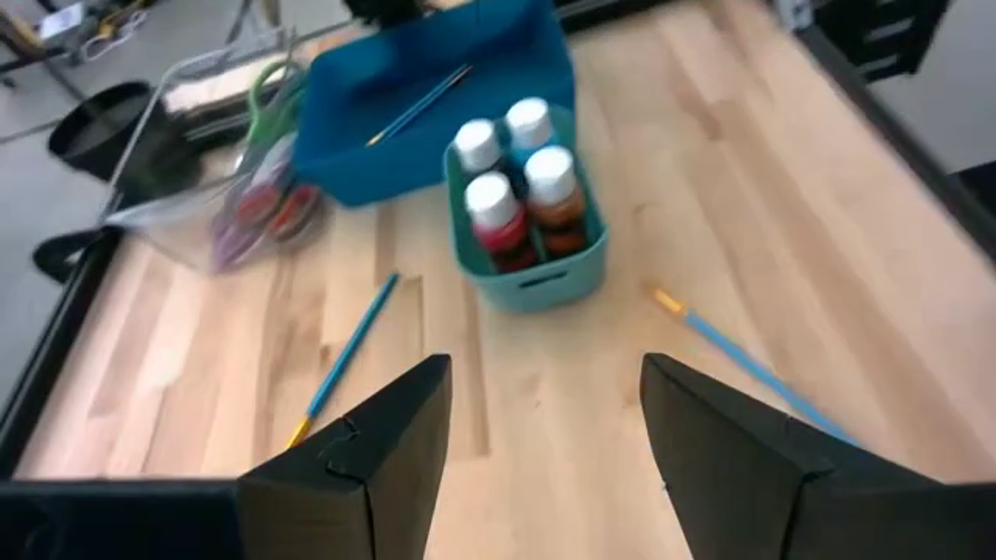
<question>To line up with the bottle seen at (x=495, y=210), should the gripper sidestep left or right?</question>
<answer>Left.</answer>
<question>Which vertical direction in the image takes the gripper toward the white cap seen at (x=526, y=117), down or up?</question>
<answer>Up.</answer>
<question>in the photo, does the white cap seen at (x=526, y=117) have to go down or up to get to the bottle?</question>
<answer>Down.</answer>
